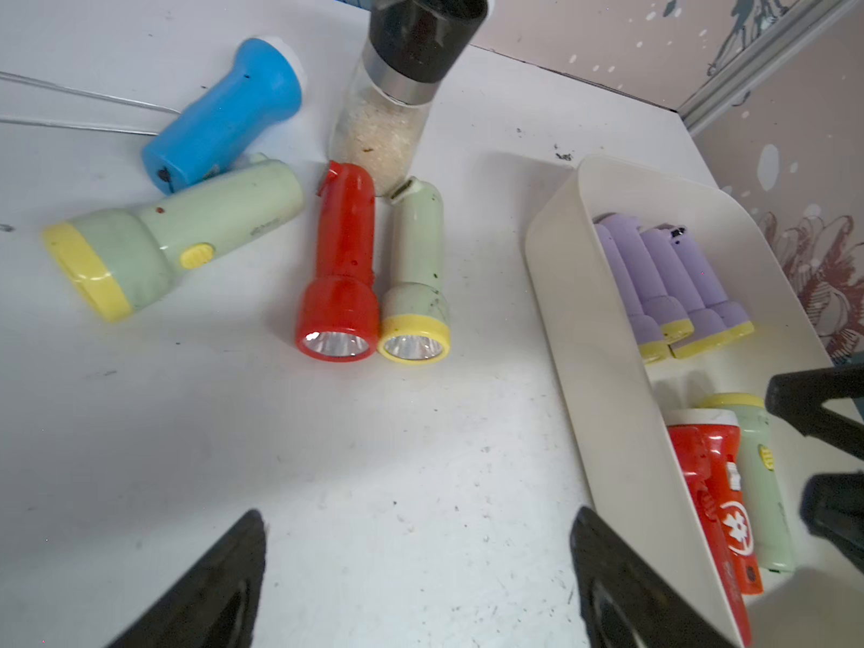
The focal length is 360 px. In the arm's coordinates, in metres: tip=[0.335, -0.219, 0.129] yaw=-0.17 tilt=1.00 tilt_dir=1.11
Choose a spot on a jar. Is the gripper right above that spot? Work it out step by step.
Jar: at (420, 32)
Going straight down, the gripper lands at: (325, 518)
Gap right in the image ≈ 0.001 m
Gap up in the image ≈ 0.203 m
Image right, in the arm's axes = (cos(yaw), sin(yaw)) = (cos(-0.17), sin(-0.17)) = (0.986, -0.169)
Image up, in the arm's axes = (-sin(yaw), cos(yaw)) = (0.169, 0.986)
Move = gap right · image right + gap up · image up = 0.001 · (0.986, -0.169) + 0.203 · (0.169, 0.986) = (0.035, 0.200) m
New position = tip + move = (0.335, -0.219) + (0.035, 0.200) = (0.370, -0.019) m
Length of the move = √(0.035² + 0.200²) = 0.203 m
Lined up (within 0.02 m)? 0.203 ≥ 0.02, so no
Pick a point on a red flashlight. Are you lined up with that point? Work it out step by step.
Red flashlight: at (337, 325)
Going straight down, the gripper lands at: (325, 518)
Gap right in the image ≈ -0.011 m (as if seen from straight overhead; perspective puts the point's pixel right of the landing spot)
Gap up in the image ≈ 0.083 m
Image right, in the arm's axes = (cos(yaw), sin(yaw)) = (cos(-0.17), sin(-0.17)) = (0.986, -0.169)
Image up, in the arm's axes = (-sin(yaw), cos(yaw)) = (0.169, 0.986)
Move = gap right · image right + gap up · image up = -0.011 · (0.986, -0.169) + 0.083 · (0.169, 0.986) = (0.003, 0.084) m
New position = tip + move = (0.335, -0.219) + (0.003, 0.084) = (0.338, -0.135) m
Length of the move = √(0.003² + 0.084²) = 0.084 m
Lined up (within 0.02 m)? 0.084 ≥ 0.02, so no
